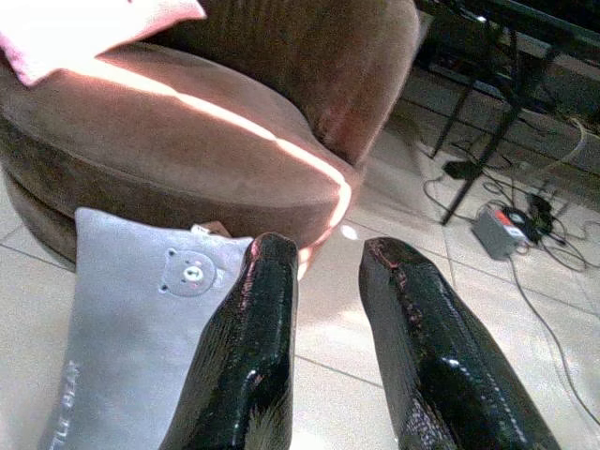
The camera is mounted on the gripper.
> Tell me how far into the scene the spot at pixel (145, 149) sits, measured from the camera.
around 58.9 cm
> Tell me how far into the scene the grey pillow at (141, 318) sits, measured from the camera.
around 54.0 cm
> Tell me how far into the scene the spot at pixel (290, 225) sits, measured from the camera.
around 69.6 cm
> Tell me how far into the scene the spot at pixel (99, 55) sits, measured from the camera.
around 70.3 cm
